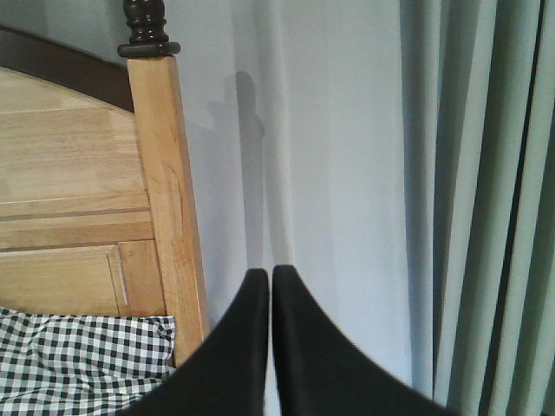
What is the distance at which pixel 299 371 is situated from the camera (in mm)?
71

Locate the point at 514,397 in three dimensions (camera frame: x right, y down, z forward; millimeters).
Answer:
(638, 539, 1124)

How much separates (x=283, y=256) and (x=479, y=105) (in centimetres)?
48.5

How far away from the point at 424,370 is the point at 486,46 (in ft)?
2.418

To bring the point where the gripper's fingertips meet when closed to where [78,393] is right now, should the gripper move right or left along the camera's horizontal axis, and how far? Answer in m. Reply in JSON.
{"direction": "left", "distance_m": 0.266}

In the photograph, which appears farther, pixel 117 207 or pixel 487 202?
pixel 487 202

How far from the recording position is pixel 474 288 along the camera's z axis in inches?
39.90

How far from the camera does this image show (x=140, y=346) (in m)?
0.745

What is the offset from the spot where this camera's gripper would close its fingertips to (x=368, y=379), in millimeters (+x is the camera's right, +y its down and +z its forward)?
(16, 0, -52)

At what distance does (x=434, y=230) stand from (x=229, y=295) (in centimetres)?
46.0

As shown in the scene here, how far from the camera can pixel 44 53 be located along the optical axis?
64.8cm

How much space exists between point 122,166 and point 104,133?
0.059m

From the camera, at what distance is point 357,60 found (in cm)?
76.6

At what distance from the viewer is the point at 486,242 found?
959 mm

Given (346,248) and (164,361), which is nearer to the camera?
(164,361)

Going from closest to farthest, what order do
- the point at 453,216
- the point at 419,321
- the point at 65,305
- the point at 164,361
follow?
the point at 65,305 < the point at 164,361 < the point at 453,216 < the point at 419,321

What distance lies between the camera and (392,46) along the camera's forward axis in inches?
29.60

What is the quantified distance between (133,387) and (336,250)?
1.418 feet

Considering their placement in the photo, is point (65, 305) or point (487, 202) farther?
point (487, 202)

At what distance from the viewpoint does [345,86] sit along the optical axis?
780 millimetres

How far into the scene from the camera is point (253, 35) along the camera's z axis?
76.0 cm

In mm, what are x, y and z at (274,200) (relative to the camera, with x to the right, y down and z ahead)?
(11, 20, 799)

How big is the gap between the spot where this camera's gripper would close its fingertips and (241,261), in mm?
765

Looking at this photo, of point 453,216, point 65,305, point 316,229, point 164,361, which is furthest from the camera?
point 453,216

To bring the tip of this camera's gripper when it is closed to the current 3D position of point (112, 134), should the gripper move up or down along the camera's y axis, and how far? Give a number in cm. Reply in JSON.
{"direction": "up", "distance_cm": 11.7}

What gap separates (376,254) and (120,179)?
495 mm

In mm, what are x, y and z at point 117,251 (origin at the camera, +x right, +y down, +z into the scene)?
(-259, 107, 742)
